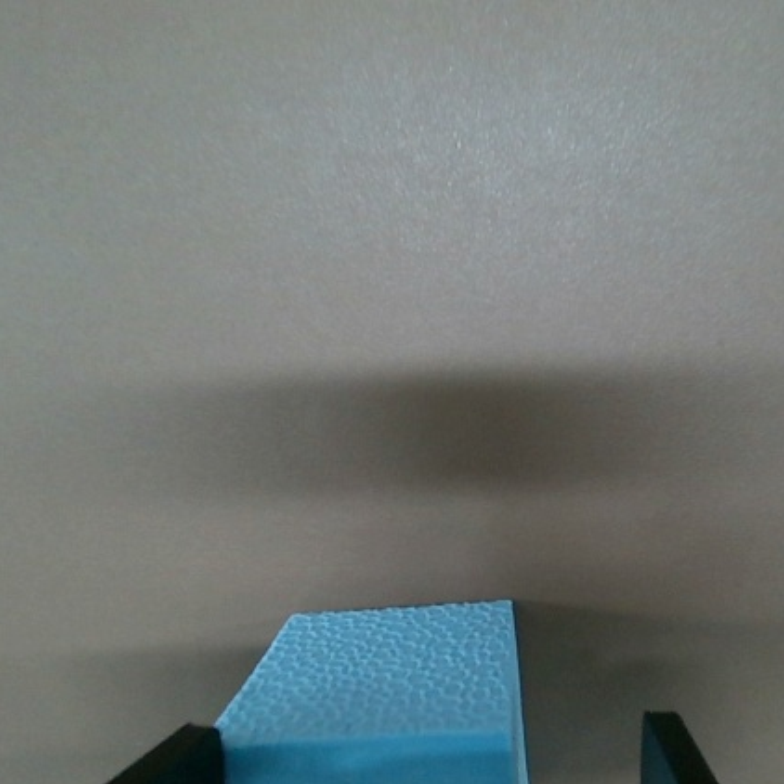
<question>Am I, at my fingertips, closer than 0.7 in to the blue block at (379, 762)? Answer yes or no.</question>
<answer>no</answer>
